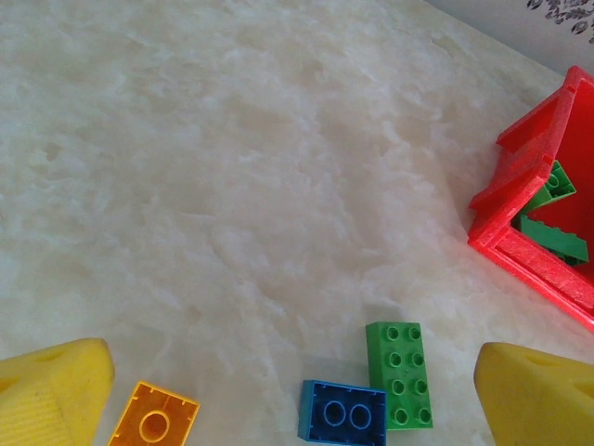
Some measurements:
Taking the green brick located at (400, 373) as reference, does the orange brick located at (153, 426) lie to the right or left of it in the picture? Left.
To line up with the blue brick located at (343, 412), should the gripper slide right or left? Right.
Which vertical direction in the image leads the gripper away from the orange brick located at (153, 426)? Up.
